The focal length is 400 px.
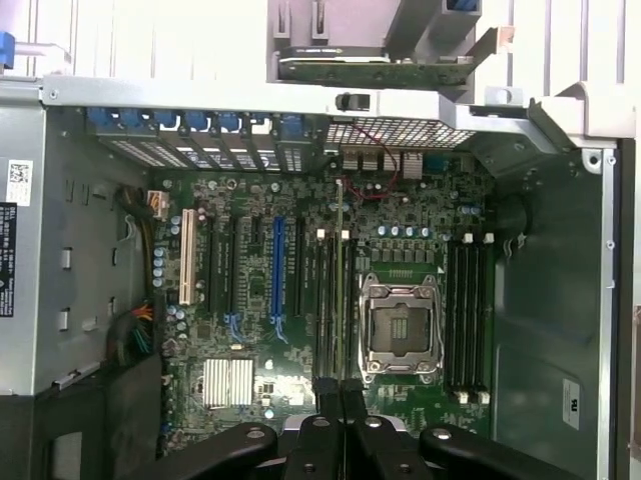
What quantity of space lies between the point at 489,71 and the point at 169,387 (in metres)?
0.443

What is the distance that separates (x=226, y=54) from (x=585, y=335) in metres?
0.386

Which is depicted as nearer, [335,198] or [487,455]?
[487,455]

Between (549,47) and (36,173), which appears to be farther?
(549,47)

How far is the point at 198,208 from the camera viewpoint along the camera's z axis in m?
0.368

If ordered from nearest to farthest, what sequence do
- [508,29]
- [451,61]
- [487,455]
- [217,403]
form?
[487,455] < [508,29] < [451,61] < [217,403]

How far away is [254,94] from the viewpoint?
0.725ft

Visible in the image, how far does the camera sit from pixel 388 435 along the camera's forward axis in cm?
9.4

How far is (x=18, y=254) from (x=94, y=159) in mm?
85

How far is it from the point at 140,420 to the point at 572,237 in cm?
34.1

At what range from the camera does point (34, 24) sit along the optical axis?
38.2cm

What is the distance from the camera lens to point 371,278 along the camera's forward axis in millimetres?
372

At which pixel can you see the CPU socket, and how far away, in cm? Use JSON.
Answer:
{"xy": [401, 325], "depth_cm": 37.0}

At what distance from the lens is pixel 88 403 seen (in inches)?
9.45

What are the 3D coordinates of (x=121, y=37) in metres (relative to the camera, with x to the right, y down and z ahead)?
(-0.196, -0.205, 0.385)

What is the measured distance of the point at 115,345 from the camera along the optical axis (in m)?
0.294

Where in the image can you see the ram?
[339,280]

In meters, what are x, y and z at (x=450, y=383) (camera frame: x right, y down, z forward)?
(0.123, 0.132, 0.371)

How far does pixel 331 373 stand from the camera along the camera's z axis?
0.367 metres
